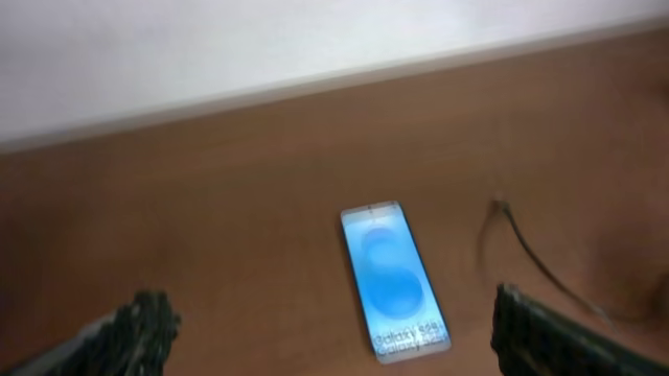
* **required lateral move for the phone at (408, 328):** Right.
* **vertical aim offset for the phone, gripper frame:** Down: 19.7 centimetres.
* **the phone ahead of fingertips along the gripper's pointing direction:** 16.7 centimetres.
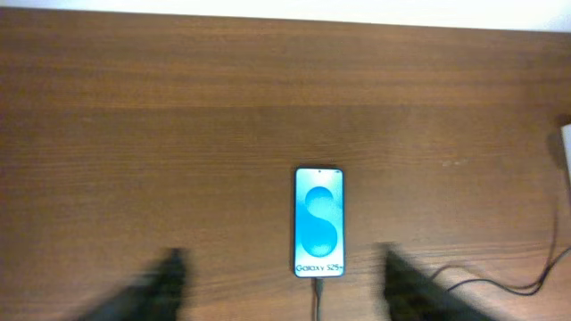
* **required lateral move for the phone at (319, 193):** Right.
* **the phone ahead of fingertips along the gripper's pointing direction:** 29.8 centimetres.
